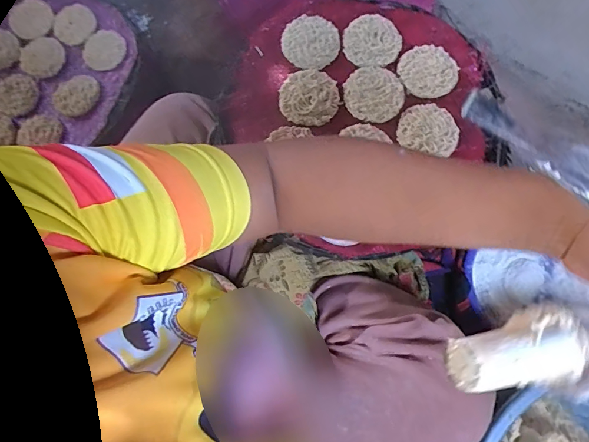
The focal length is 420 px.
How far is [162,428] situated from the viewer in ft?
0.81

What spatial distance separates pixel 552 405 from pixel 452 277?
216 mm

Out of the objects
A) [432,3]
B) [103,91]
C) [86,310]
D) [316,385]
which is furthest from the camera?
[432,3]

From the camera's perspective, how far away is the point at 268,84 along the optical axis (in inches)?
21.82

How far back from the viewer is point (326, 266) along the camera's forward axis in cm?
56.6

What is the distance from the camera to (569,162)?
0.498 feet

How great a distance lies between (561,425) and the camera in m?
0.56

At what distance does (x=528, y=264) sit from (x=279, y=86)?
0.50 meters

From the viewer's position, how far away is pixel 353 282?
55.8 centimetres

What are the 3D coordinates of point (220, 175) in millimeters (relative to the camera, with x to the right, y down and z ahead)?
(-52, -32, 296)

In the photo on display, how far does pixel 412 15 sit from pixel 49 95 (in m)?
0.57

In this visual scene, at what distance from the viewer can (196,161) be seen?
295 millimetres

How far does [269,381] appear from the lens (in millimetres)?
345

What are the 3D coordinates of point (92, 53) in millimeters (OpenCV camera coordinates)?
(-342, -283, 715)

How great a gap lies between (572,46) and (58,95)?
82.9 centimetres

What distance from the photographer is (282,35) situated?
0.56 meters

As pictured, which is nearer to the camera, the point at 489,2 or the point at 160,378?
the point at 160,378

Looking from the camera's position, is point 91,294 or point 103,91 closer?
point 91,294

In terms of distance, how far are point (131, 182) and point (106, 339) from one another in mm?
90

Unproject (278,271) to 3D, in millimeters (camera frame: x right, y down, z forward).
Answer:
(-20, 64, 533)

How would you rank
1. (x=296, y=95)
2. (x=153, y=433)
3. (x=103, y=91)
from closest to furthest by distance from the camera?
(x=153, y=433) < (x=296, y=95) < (x=103, y=91)

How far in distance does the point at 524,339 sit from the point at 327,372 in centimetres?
22.6
